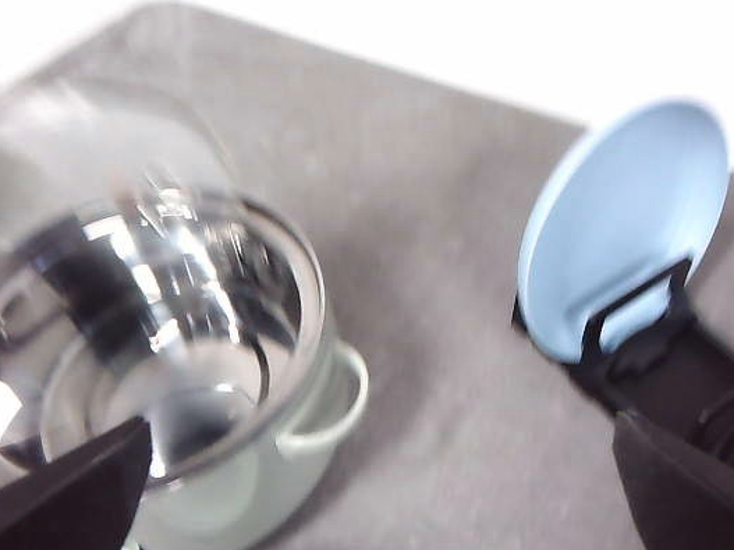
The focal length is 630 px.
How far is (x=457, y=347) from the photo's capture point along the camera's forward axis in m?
0.532

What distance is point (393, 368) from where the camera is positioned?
1.716 feet

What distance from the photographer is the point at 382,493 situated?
0.455 m

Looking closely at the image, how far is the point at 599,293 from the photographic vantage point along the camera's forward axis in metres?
0.492

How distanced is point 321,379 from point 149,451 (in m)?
0.271

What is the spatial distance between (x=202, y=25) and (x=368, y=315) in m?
0.568

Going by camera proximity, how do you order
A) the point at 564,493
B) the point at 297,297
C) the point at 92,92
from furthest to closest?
1. the point at 92,92
2. the point at 564,493
3. the point at 297,297

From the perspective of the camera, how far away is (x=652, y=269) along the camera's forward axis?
0.500m

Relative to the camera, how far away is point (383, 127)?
2.405 ft

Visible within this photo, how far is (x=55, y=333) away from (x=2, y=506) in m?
0.431

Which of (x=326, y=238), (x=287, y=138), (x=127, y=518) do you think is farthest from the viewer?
(x=287, y=138)

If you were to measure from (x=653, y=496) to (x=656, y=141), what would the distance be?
404 millimetres

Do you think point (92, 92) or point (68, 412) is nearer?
point (68, 412)

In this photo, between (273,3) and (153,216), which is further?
(273,3)

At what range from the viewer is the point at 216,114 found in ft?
2.527

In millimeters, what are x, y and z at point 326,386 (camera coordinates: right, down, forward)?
(-25, 69, 390)

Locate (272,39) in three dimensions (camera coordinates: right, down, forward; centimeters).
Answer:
(-12.9, -32.1, 87.2)

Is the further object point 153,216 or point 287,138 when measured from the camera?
point 287,138

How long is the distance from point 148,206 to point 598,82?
484mm

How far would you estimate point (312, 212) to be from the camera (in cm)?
65.1

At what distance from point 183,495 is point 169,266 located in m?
0.211

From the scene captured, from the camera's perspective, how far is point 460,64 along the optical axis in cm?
76.0

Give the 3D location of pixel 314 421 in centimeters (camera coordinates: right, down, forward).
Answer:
(-3.2, 8.8, 37.9)
